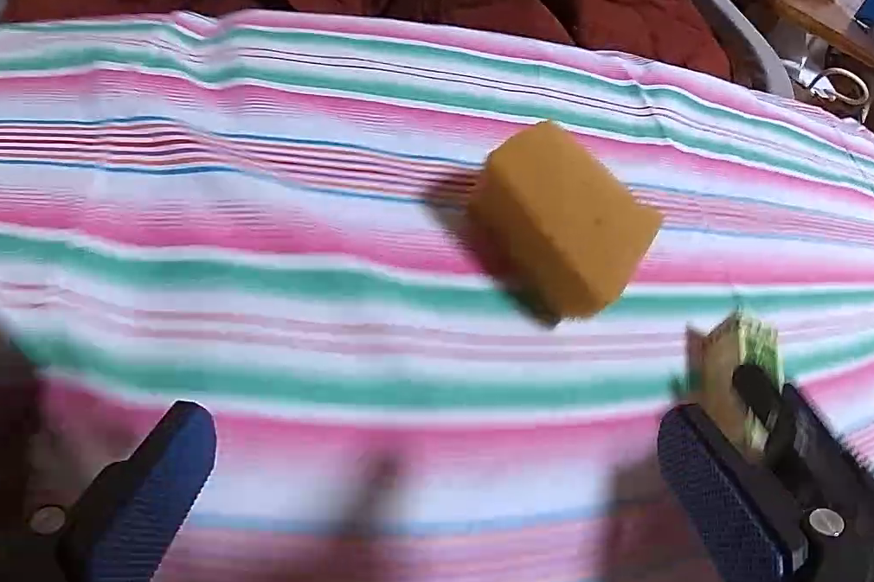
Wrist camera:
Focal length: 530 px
the tan sponge distance from lens: 21.2 cm.
object width the tan sponge: 7.8 cm.
